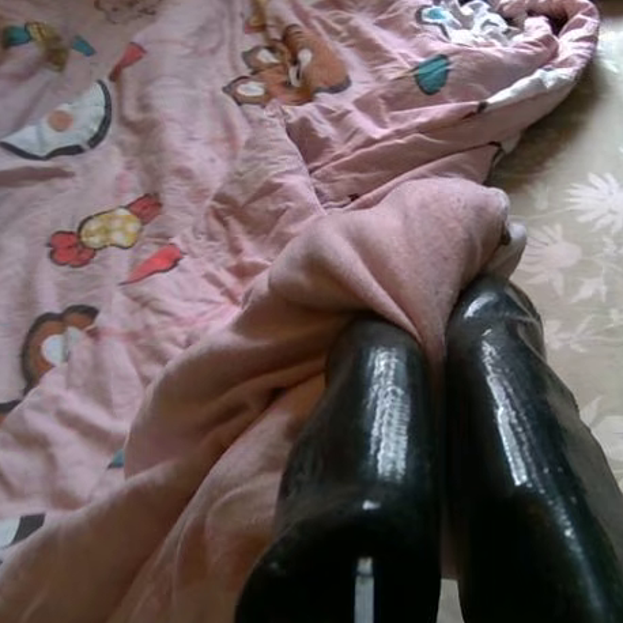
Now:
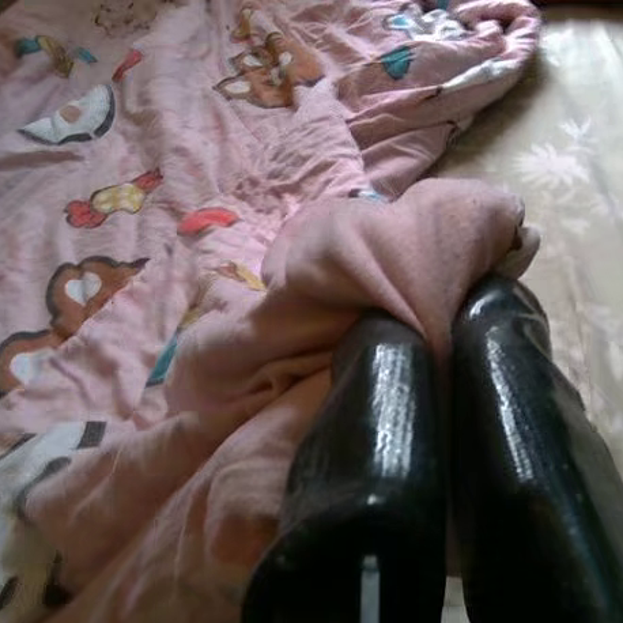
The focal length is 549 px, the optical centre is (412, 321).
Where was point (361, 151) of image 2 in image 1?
[392, 183]
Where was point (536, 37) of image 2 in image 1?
[594, 40]
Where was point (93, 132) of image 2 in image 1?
[85, 143]
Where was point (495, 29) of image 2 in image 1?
[547, 29]
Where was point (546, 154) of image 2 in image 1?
[606, 187]
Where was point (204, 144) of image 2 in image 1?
[211, 161]
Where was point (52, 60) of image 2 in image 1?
[44, 52]
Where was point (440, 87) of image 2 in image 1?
[482, 103]
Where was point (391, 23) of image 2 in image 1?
[424, 16]
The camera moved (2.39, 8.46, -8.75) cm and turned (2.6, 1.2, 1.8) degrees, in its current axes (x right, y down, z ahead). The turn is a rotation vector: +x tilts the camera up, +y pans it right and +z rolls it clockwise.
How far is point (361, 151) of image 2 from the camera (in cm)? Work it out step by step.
Match in image 1: (392, 183)
Lens distortion: small
Corrected for the turn = (392, 183) rotated by (-2.6, -1.2, -1.8) degrees = (377, 210)
Disparity in y = 210 − 151 = 59 px
Pixels from centre = 210 − 321 = -111 px
Depth = (focal length × move down − pixels from centre × move ahead) / disparity = (549 × 8.46 − (-111) × (-8.75)) / 59 = (4644.54 − 971.25) / 59 = 3673.29 / 59 = 62.3 cm
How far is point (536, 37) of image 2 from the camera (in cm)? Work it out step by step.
Match in image 1: (594, 40)
Lens distortion: small
Corrected for the turn = (594, 40) rotated by (-2.6, -1.2, -1.8) degrees = (569, 67)
Disparity in x = 569 − 536 = 33 px
Pixels from centre = 569 − 412 = 157 px
Depth = (focal length × move right − pixels from centre × move ahead) / disparity = (549 × 2.39 − 157 × (-8.75)) / 33 = (1312.11 − (-1373.75)) / 33 = 2685.86 / 33 = 81.4 cm
